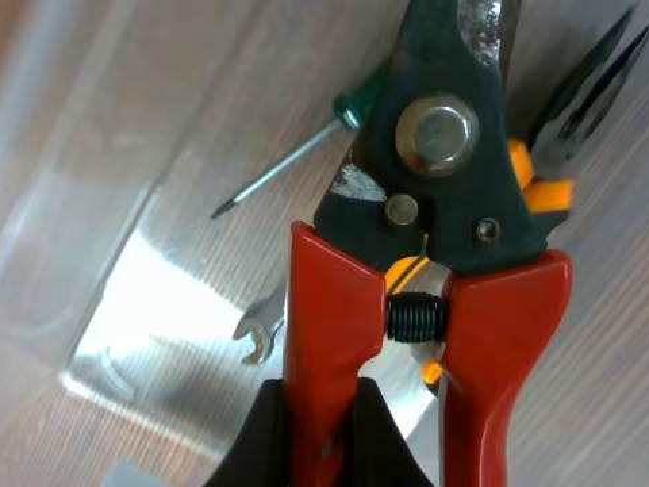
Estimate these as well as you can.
Relative to the camera, the point at x=613, y=421 sits at a depth of 22.2 centimeters.
Given the point at x=553, y=210 and the point at x=168, y=325, the farther one from the lens is the point at x=168, y=325.
For the point at x=448, y=403 versus the point at x=146, y=357, closer to the camera is the point at x=448, y=403.
In this image, the depth of the point at x=634, y=272 is roughly 19.8 centimeters.
The estimated depth of the point at x=523, y=108 from the camera is 17.4 centimeters.
